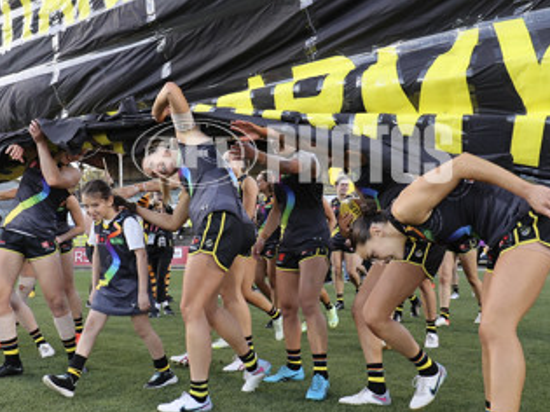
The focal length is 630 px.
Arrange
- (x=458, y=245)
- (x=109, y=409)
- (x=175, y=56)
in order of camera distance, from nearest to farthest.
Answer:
(x=458, y=245)
(x=109, y=409)
(x=175, y=56)

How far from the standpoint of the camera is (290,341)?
184 inches

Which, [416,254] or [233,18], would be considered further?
[233,18]

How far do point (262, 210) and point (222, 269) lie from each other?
367 centimetres

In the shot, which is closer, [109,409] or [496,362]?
[496,362]

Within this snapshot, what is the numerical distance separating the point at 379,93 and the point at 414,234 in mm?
871

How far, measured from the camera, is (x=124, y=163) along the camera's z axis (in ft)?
19.4

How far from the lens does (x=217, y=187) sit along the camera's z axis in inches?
156

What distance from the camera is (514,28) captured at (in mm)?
3124

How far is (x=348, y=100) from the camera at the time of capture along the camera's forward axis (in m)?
3.76

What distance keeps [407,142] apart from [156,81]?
2.33 metres

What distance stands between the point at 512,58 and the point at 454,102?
37 cm

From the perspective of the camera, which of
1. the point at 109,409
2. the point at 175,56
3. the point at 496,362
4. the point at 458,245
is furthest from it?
the point at 175,56

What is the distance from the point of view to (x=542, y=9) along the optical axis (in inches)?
120

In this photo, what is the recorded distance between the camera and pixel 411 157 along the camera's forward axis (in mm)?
3419

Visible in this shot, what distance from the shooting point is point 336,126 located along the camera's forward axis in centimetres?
372

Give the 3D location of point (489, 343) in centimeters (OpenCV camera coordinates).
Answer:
(91, 57, 269)

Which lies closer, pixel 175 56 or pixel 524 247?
pixel 524 247

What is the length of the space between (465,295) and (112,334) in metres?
6.27

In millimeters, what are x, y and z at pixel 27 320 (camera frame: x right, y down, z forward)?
(-2172, 992, 5723)

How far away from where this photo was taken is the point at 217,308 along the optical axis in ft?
14.3

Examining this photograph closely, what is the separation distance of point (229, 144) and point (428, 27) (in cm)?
153

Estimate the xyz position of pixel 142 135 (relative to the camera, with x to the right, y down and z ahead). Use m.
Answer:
(-1.00, -0.54, 4.76)
